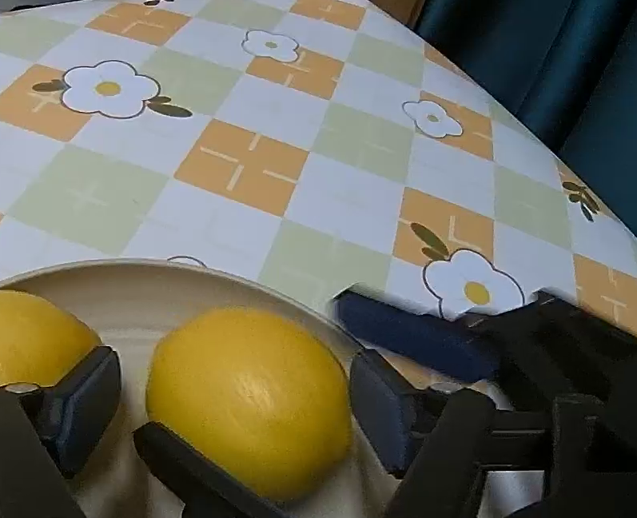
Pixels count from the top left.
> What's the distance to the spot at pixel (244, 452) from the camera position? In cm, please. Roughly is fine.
15 centimetres.
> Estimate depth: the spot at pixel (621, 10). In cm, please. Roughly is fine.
42 centimetres.
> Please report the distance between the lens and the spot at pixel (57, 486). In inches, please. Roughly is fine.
3 inches.
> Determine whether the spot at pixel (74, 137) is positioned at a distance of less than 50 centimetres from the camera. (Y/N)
Y.
